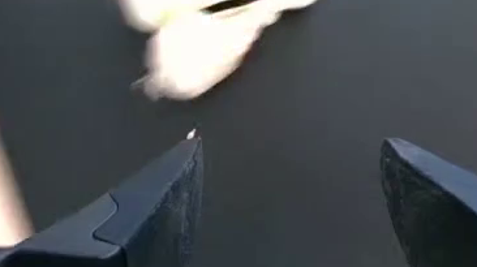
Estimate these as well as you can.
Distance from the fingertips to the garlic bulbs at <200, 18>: 14 cm.
